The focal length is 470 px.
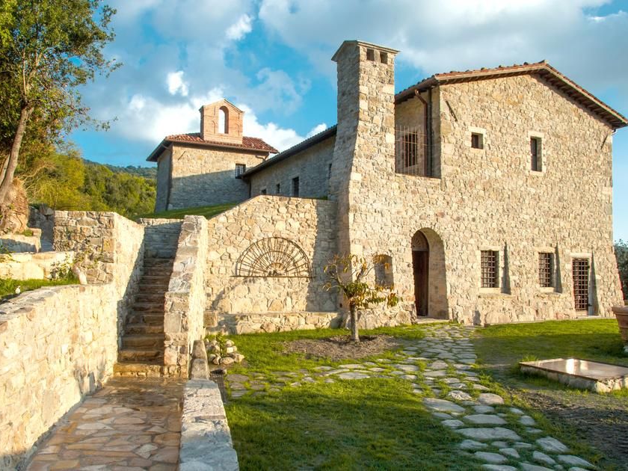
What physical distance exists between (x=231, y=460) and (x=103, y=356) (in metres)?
4.29

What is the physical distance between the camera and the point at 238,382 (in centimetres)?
708

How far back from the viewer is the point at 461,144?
15.2 meters

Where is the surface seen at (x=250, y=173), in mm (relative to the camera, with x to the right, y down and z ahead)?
(-3159, -3062, 22674)

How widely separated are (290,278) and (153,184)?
42.7 m

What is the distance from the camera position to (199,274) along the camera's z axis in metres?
9.83

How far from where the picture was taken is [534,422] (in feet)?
18.8

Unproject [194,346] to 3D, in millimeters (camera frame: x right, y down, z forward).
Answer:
(-2151, 1983, 8208)

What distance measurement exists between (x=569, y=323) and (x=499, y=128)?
22.2 feet

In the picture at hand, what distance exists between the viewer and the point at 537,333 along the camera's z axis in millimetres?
12939

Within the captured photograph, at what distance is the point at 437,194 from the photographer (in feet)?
47.9

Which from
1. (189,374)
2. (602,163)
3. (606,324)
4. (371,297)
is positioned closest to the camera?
(189,374)

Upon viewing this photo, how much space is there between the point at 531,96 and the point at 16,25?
16909mm

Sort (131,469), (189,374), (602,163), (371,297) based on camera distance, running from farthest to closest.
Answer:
(602,163) > (371,297) > (189,374) > (131,469)

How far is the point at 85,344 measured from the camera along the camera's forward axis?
6.04 m

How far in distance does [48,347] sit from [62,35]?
1200cm

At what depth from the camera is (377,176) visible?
13501mm

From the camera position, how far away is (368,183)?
13.3 m

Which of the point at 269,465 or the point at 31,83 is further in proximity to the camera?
the point at 31,83

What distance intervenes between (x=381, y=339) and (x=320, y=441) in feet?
21.1

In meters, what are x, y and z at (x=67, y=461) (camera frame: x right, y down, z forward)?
(-2.25, 2.06, 4.12)

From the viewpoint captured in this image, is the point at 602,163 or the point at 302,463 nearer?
the point at 302,463

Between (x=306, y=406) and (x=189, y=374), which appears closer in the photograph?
(x=306, y=406)
